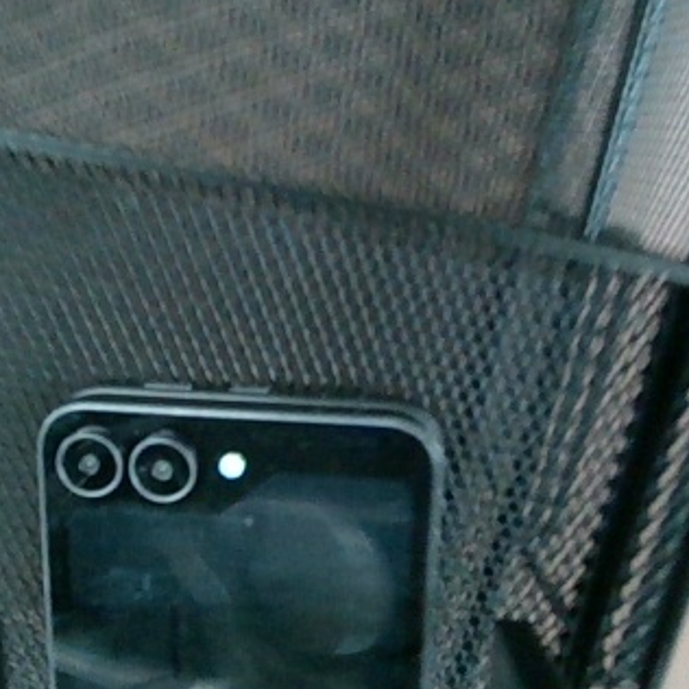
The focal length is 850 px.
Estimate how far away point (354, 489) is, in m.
0.156
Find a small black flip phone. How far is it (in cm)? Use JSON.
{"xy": [240, 602], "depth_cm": 16.0}
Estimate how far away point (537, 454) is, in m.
0.214
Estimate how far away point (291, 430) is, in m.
0.152
